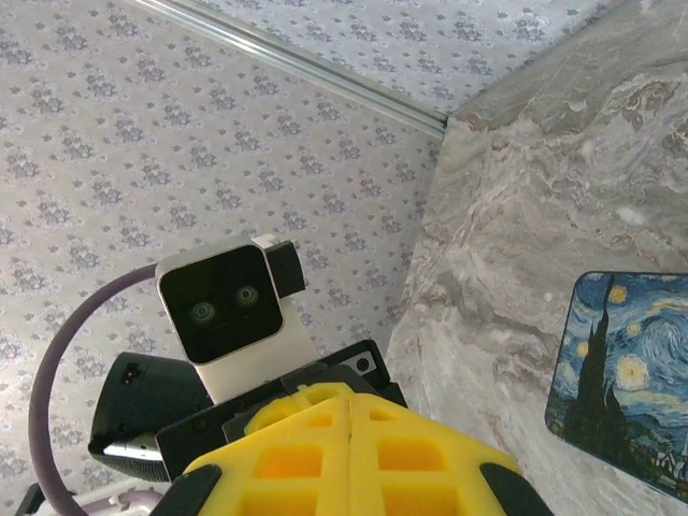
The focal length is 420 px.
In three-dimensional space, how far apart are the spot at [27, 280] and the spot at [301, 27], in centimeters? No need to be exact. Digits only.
63

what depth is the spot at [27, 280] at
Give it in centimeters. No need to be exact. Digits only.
68

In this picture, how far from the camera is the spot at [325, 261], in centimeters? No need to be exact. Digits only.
83

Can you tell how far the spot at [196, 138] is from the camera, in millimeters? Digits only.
765

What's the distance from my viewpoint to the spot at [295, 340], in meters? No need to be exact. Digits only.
0.18

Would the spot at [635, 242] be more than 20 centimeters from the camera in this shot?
yes

